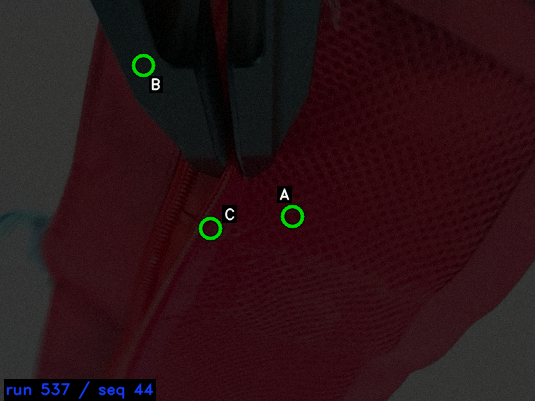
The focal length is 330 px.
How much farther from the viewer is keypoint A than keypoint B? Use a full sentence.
The depth of keypoint A minus the depth of keypoint B comes out to 0.06 m.
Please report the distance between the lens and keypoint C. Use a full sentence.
Keypoint C lies at roughly 0.10 m from the camera.
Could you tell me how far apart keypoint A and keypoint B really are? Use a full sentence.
Measured in 3D, the distance from keypoint A to keypoint B is 0.07 m.
